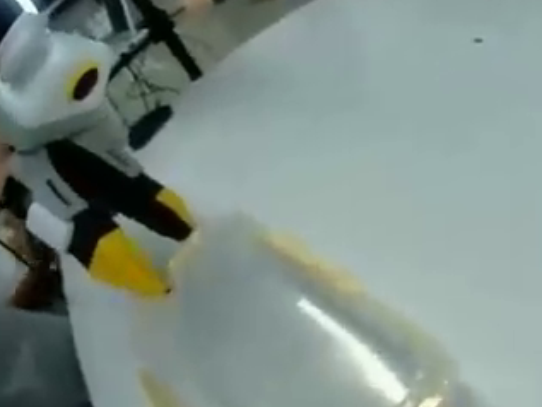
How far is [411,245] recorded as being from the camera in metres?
0.229

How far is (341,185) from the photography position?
29.9 cm

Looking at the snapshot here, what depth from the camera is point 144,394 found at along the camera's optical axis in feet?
0.896

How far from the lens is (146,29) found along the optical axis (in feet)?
2.195

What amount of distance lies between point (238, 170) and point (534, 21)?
43.0cm

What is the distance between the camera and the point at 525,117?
252mm

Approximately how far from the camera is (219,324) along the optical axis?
0.273 metres

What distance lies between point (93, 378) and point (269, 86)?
425 millimetres

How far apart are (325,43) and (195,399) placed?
503mm

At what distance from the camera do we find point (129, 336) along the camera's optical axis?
32.8cm

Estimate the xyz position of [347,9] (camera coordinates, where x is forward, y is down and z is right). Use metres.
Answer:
(0.616, -0.378, 0.115)

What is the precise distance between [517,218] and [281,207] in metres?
0.192

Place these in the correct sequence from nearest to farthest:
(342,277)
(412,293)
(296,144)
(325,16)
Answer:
(412,293) < (342,277) < (296,144) < (325,16)

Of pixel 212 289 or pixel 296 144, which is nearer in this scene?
pixel 212 289

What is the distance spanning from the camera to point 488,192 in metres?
0.224

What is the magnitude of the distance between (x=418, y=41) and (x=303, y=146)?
22.1cm

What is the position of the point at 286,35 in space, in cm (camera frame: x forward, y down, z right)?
(64.5, -32.3, 0.9)

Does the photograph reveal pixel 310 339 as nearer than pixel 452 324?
No

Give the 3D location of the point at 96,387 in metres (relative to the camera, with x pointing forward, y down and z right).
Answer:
(0.315, 0.171, -0.196)

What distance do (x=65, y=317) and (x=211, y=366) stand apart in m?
0.312

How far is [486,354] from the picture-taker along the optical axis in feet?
0.521

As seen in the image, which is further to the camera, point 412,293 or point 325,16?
point 325,16

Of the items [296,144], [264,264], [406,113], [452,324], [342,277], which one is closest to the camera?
[452,324]
